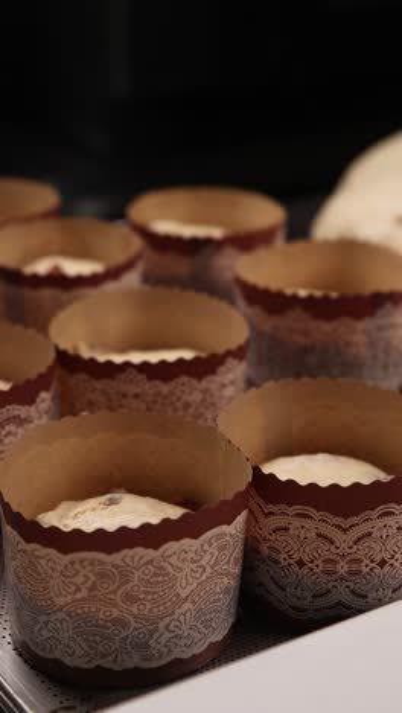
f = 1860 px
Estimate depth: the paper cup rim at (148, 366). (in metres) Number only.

0.907

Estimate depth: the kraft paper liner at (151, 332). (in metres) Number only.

1.023

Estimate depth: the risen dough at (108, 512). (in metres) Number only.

0.833

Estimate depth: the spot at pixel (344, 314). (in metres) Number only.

0.979

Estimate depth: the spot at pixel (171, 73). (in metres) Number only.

1.412

